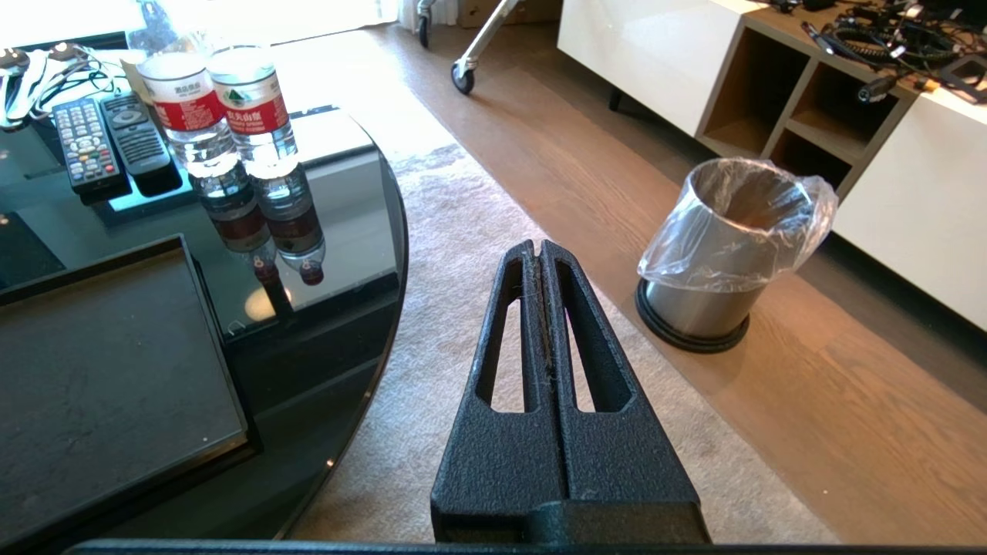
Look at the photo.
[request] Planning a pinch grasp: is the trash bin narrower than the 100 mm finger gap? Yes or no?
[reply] No
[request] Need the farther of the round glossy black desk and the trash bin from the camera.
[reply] The trash bin
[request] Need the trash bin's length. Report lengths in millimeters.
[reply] About 370 mm
